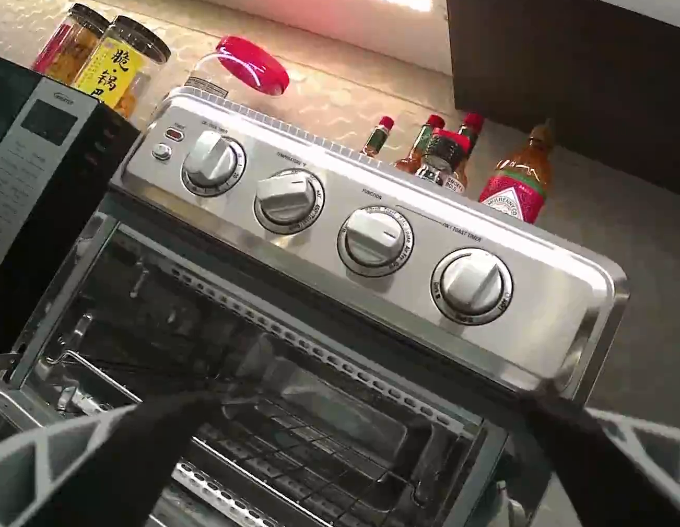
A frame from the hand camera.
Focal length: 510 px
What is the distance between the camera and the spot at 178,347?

0.394 m

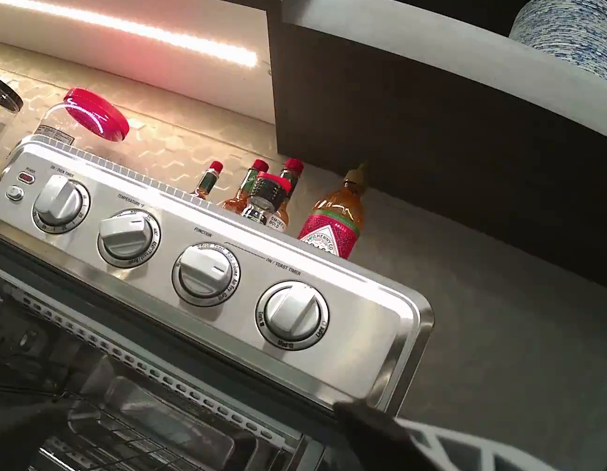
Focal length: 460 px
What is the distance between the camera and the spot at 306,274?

0.335 m

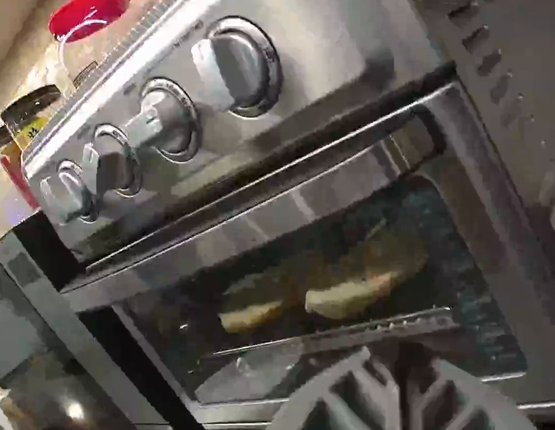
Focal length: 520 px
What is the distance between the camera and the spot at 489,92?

0.236 m

